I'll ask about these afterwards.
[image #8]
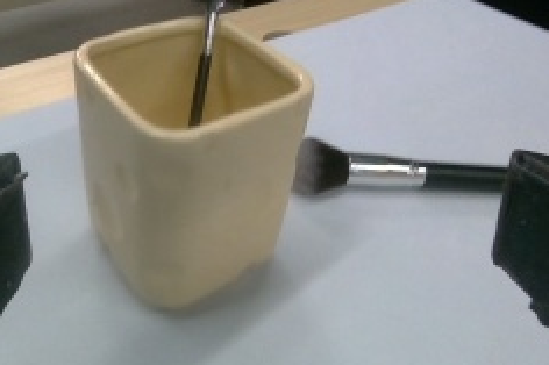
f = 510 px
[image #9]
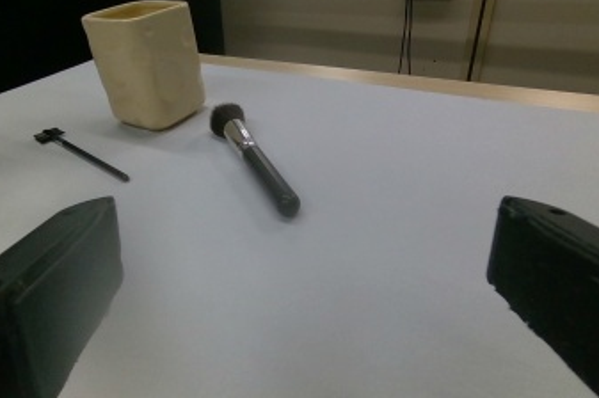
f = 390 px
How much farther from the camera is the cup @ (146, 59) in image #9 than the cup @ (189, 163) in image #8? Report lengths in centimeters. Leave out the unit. 16.8
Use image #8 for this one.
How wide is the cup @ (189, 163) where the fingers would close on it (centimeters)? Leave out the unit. 9.6
